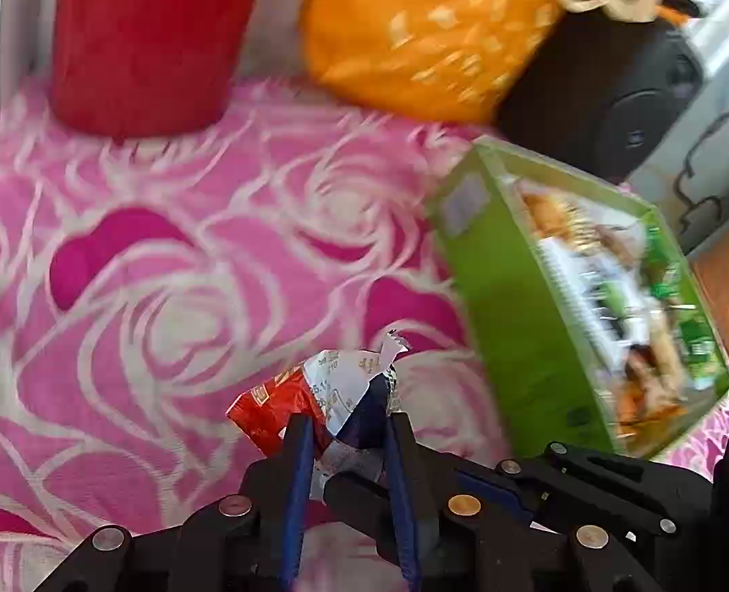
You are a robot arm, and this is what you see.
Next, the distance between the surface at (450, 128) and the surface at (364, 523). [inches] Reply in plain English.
Close to 13.7 inches.
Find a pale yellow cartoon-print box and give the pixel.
I can't find the pale yellow cartoon-print box in this picture.
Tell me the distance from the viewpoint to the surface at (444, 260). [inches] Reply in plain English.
10.7 inches or so.
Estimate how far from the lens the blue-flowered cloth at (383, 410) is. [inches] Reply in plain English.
I can't see the blue-flowered cloth here.
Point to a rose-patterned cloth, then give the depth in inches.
(73, 315), 5.7 inches
